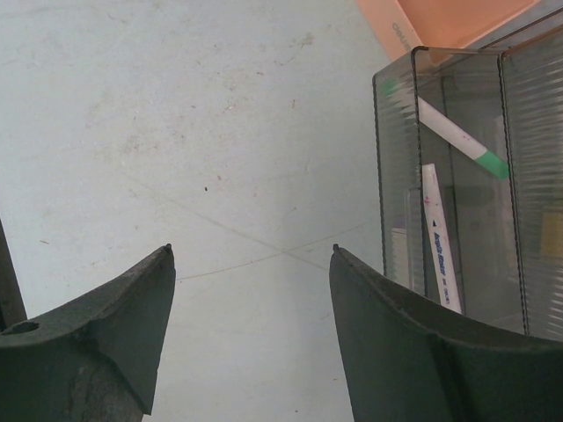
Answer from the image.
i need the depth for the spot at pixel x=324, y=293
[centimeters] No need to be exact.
about 34 cm

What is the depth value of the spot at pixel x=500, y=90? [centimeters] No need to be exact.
about 25 cm

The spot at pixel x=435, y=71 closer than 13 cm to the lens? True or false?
false

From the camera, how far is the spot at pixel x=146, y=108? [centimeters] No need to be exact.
about 29 cm

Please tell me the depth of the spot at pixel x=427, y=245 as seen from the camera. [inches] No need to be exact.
about 10 in

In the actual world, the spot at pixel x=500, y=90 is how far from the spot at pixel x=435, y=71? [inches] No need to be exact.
about 2 in

